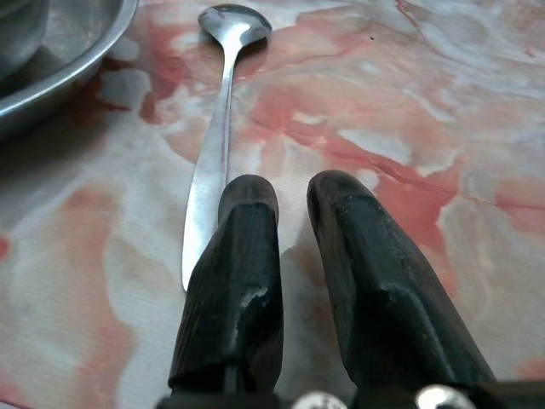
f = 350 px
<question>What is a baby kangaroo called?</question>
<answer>A joey</answer>
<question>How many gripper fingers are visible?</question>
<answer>There are two gripper fingers.</answer>
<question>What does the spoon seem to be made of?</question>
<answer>Shiny metal</answer>
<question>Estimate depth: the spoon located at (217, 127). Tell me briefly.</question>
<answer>The spoon located at (217, 127) sits about 147mm away.</answer>
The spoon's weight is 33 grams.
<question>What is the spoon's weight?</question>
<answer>33 grams</answer>
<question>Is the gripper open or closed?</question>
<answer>Partly open</answer>
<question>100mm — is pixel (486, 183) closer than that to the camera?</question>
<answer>No</answer>
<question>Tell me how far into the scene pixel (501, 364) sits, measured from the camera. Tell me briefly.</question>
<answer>That's 100mm.</answer>
